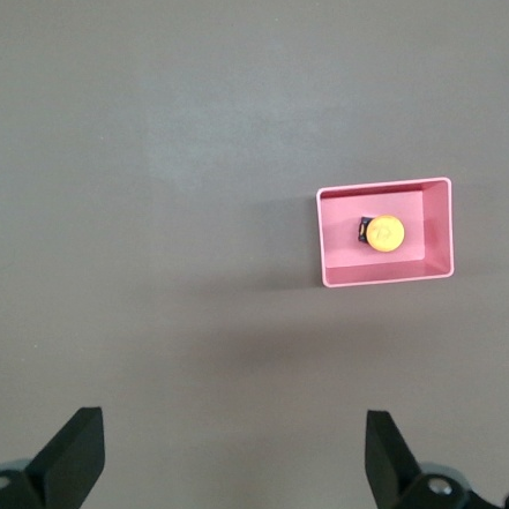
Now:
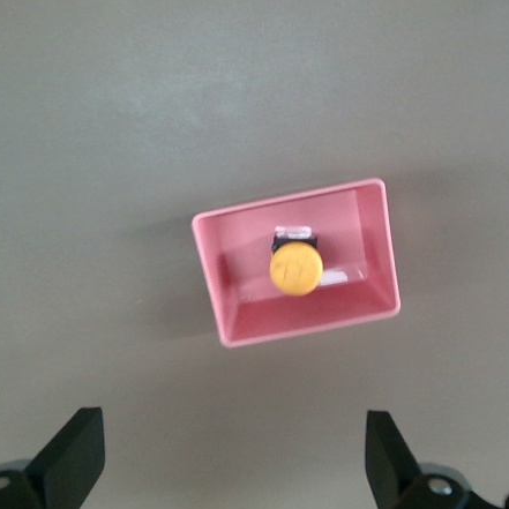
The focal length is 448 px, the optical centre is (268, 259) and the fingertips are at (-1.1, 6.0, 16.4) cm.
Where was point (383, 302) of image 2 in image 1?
[440, 269]
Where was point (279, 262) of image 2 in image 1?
[375, 226]
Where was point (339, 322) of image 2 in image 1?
[409, 277]
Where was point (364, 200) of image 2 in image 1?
[430, 197]
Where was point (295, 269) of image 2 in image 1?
[386, 232]
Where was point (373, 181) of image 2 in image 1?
[443, 179]
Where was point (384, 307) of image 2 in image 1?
[442, 272]
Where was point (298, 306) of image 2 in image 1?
[378, 266]
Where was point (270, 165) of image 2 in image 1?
[364, 167]
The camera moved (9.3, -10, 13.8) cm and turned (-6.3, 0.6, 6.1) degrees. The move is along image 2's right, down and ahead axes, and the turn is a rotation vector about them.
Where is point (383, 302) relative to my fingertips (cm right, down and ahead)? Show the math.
Same point in image 1: (440, 269)
Lens distortion: small
With the camera's turn undone = (440, 269) rotated by (6.3, -0.6, -6.1) degrees = (433, 202)
Shift in y = 202 − 302 = -100 px
Pixels from centre = 202 − 259 = -57 px
Depth = (focal length × move down − pixels from centre × move ahead) / shift = (448 × (-10) − (-57) × 13.8) / (-100) = (-4480 − (-786.6)) / (-100) = -3693.4 / (-100) = 36.9 cm
Right of the camera = (x − centre x) × depth / focal length = (383 − 268) × 36.9 / 448 = 9.5 cm
Down from the camera = (y − centre y) × depth / focal length = (302 − 259) × 36.9 / 448 = 3.5 cm
From the fingertips = (right, down, depth) − fingertips = (9.5, 3.5, 36.9) − (-1.1, 6.0, 16.4) = (10.6, -2.5, 20.5) cm
Between the fingers? no
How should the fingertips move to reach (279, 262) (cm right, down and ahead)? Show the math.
Same point in image 1: (375, 226)
Lens distortion: small
With the camera's turn undone = (375, 226) rotated by (6.3, -0.6, -6.1) degrees = (365, 165)
Shift in y = 165 − 262 = -97 px
Pixels from centre = 165 − 259 = -94 px
Depth = (focal length × move down − pixels from centre × move ahead) / shift = (448 × (-10) − (-94) × 13.8) / (-97) = (-4480 − (-1297.2)) / (-97) = -3182.8 / (-97) = 32.8 cm
Right of the camera = (x − centre x) × depth / focal length = (279 − 268) × 32.8 / 448 = 0.8 cm
Down from the camera = (y − centre y) × depth / focal length = (262 − 259) × 32.8 / 448 = 0.2 cm
From the fingertips = (right, down, depth) − fingertips = (0.8, 0.2, 32.8) − (-1.1, 6.0, 16.4) = (1.9, -5.8, 16.4) cm
Between the fingers? no
